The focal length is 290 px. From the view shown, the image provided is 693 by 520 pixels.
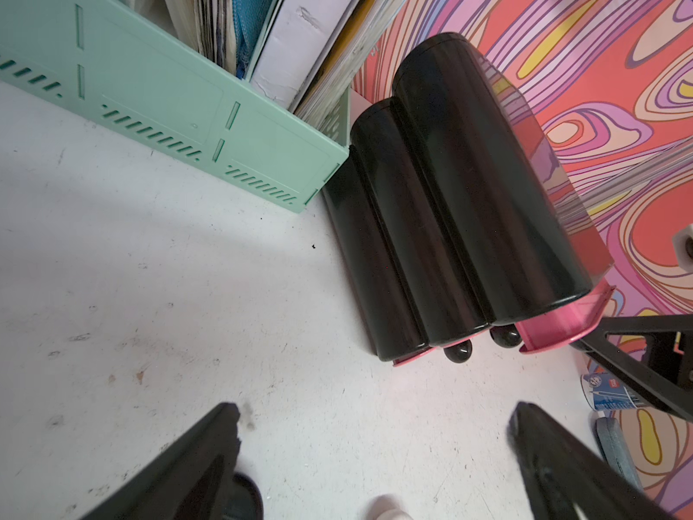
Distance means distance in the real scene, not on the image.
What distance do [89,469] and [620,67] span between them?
809 mm

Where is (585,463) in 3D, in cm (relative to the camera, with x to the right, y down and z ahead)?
(5.6, 4.5, 6.3)

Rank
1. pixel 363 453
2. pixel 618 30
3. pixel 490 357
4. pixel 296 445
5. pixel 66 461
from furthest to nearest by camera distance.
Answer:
pixel 618 30
pixel 490 357
pixel 363 453
pixel 296 445
pixel 66 461

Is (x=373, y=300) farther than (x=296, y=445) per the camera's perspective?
Yes

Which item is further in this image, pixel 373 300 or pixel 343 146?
pixel 373 300

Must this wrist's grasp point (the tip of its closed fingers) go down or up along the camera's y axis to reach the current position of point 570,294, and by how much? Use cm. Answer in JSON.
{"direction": "up", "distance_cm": 2.9}

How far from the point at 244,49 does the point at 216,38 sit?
0.039m

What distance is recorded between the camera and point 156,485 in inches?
2.68

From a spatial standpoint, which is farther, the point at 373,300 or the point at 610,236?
the point at 610,236

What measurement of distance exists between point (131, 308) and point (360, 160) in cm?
20.0

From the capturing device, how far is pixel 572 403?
0.490 metres

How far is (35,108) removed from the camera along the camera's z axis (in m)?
0.206

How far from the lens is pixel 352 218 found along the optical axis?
0.896 feet

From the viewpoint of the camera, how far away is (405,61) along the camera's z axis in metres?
0.214

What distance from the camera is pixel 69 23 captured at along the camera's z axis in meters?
0.174

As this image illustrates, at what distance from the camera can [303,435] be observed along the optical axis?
217mm

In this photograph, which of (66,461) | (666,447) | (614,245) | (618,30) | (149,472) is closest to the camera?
(149,472)

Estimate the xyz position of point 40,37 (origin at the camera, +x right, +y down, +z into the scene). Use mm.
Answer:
(-172, -118, 181)

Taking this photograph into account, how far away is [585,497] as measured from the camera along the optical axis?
61mm

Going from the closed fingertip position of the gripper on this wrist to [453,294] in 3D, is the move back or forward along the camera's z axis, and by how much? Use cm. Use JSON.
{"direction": "forward", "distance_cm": 11.6}

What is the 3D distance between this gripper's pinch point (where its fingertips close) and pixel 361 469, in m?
0.172

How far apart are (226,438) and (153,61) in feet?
0.662

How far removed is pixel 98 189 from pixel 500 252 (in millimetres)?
268

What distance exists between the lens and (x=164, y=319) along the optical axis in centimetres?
19.9

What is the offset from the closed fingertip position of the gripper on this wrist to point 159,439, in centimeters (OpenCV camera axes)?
(-11.3, 4.4, 8.0)

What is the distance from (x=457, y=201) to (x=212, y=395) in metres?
0.204

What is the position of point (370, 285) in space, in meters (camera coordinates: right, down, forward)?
(0.023, 0.021, 0.261)
